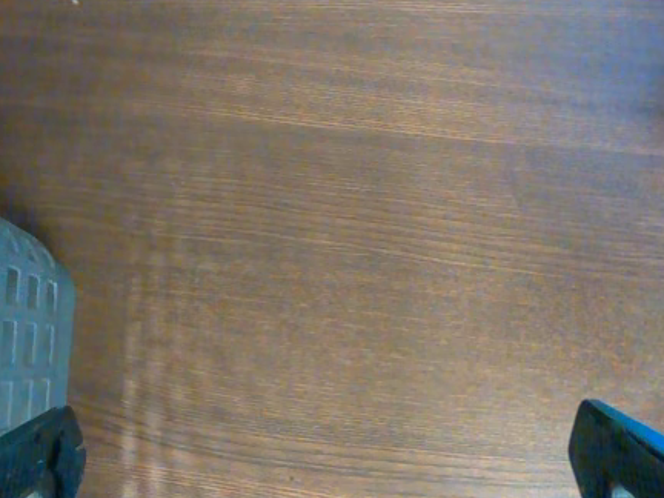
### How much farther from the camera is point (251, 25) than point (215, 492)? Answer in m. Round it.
0.09

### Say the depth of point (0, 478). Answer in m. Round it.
0.07

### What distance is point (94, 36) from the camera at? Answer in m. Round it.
0.46

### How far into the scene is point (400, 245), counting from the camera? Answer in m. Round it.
0.39

